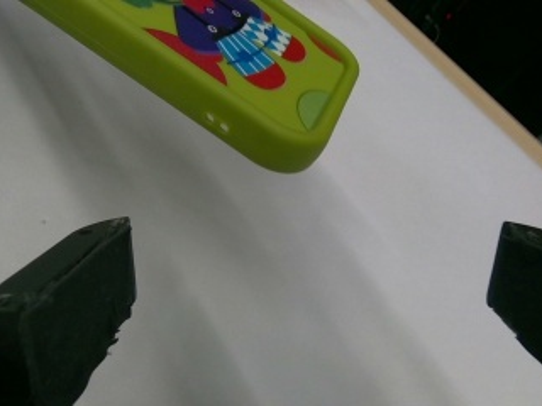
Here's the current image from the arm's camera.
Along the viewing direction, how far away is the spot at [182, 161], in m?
about 0.197 m

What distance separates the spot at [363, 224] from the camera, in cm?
about 21.7 cm

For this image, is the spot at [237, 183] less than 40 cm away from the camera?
yes

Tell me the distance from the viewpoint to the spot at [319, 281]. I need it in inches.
about 7.3 in

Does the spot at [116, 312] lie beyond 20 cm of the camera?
no

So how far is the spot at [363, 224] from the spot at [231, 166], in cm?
about 8.4 cm

